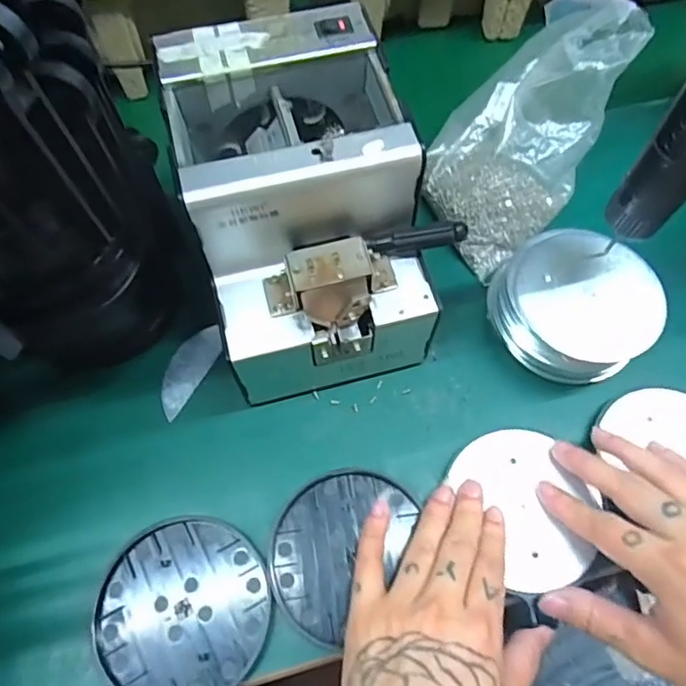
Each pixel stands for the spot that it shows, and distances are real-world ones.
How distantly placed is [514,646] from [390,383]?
17.0 centimetres

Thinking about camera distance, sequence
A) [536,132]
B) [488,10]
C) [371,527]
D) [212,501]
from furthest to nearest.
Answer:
[488,10] → [536,132] → [212,501] → [371,527]

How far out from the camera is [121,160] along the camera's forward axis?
255 millimetres

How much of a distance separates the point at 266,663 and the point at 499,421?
0.672ft

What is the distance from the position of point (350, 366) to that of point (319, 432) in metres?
0.050

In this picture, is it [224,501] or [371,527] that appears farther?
[224,501]

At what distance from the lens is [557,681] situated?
43.4 cm

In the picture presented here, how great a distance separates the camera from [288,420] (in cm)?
37.1

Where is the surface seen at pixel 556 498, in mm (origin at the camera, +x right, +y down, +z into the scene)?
(128, 93, 326)

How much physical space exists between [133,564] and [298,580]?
99mm

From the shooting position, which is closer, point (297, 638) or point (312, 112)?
point (297, 638)

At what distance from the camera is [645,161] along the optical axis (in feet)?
0.940

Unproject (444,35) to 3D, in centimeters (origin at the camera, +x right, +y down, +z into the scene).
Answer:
(10.4, -31.4, 56.1)

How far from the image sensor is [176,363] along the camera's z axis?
0.382m

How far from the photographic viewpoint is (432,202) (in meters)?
0.429

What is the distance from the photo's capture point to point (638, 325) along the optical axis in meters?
0.345

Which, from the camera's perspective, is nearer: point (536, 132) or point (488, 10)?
point (536, 132)

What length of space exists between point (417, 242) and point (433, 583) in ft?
0.609

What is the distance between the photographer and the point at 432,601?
267mm

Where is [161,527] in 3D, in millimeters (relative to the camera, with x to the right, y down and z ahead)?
(-110, 112, 330)

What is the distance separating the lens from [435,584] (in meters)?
0.275

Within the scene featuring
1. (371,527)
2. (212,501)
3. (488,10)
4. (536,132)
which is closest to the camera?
(371,527)

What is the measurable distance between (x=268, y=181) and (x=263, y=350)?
91 millimetres
